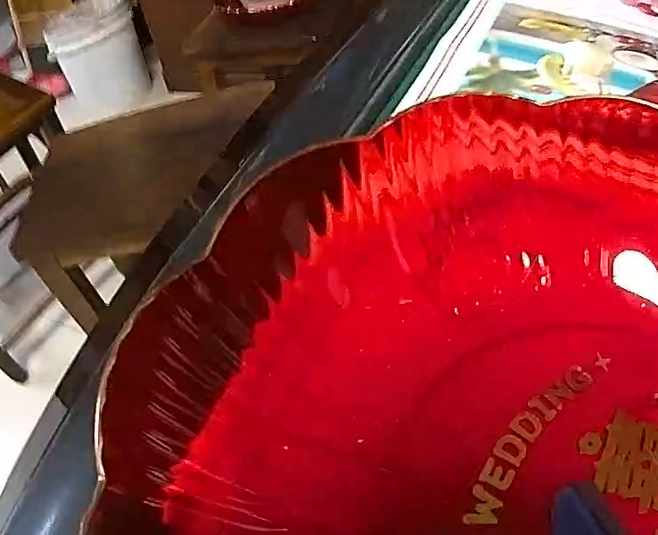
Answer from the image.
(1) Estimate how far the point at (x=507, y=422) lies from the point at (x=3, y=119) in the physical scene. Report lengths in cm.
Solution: ~101.2 centimetres.
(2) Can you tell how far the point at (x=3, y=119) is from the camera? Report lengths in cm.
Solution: ~84.8 centimetres.
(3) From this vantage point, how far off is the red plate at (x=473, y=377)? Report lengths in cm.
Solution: ~13.4 centimetres.
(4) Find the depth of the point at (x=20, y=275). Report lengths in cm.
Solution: ~128.7 centimetres.
